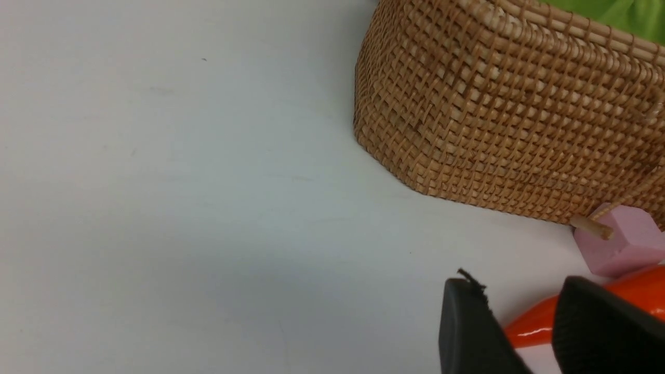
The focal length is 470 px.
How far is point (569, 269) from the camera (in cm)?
30.5
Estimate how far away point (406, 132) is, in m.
0.294
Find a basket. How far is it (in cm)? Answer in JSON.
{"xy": [509, 116], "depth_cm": 26.5}
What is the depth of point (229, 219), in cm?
25.1
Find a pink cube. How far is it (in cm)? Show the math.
Pixel: (615, 256)
Edges: (606, 214), (636, 270)
Size in the image = sqrt((636 - 606)**2 + (270 - 214)**2) = 64 px
Physical size ~ 3.9 cm
Depth = focal length * physical size / size in the image = 470 * 3.9 / 64 = 28.6 cm
